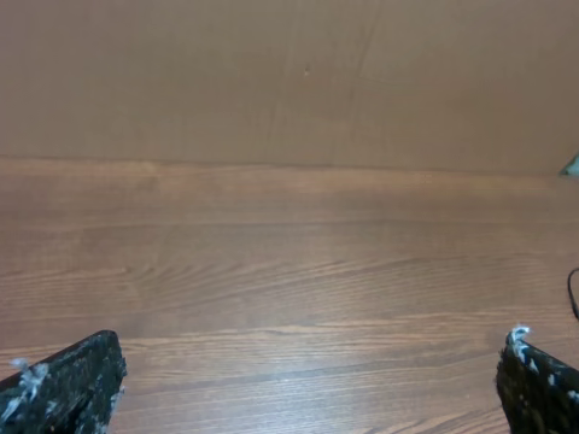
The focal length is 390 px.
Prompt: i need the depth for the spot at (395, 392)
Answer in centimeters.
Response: 58.0 centimeters

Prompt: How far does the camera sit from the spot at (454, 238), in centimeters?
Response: 80.9 centimeters

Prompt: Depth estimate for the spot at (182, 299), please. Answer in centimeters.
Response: 62.8 centimeters

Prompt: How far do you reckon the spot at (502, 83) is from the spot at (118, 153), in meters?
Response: 0.790 meters

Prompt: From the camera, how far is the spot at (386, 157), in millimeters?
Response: 898 millimeters

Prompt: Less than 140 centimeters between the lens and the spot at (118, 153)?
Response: yes

